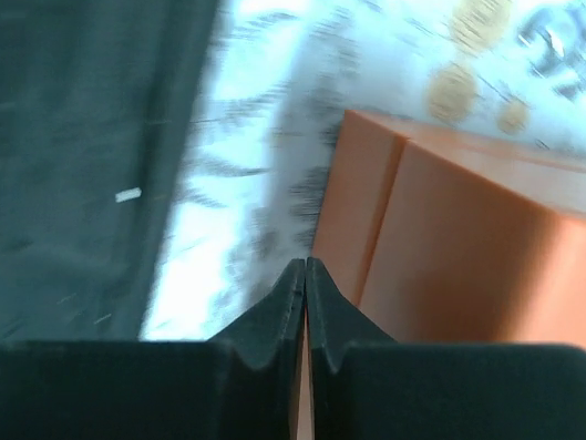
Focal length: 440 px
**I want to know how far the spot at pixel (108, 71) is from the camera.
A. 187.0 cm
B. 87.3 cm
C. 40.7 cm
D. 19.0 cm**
D

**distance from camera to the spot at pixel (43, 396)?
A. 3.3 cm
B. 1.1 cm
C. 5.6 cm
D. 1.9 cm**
A

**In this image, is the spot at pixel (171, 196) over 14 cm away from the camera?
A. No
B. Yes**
B

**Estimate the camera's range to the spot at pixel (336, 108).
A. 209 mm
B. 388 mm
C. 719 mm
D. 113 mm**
A

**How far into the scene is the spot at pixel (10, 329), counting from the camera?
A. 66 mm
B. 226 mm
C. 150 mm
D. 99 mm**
B

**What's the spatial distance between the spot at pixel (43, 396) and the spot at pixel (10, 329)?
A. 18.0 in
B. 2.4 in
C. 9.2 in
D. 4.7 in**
C

